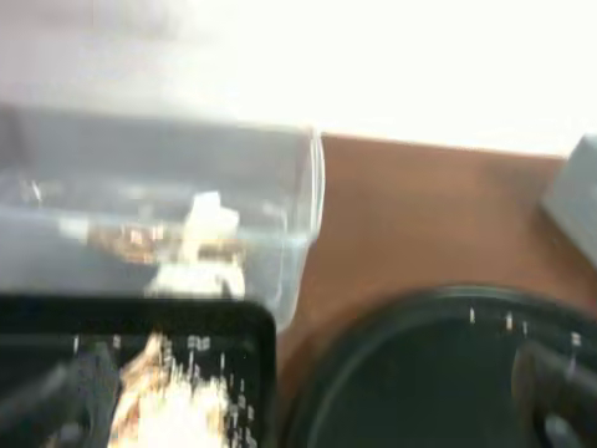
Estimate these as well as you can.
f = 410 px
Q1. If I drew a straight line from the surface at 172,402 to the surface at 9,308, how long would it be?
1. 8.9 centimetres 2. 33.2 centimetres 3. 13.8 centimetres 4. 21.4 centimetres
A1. 3. 13.8 centimetres

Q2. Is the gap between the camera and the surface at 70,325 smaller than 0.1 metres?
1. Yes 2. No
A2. 2. No

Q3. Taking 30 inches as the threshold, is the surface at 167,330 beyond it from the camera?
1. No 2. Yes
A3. 1. No

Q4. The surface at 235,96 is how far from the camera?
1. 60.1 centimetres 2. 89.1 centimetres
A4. 1. 60.1 centimetres

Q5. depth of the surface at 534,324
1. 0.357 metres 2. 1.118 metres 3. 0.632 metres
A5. 1. 0.357 metres

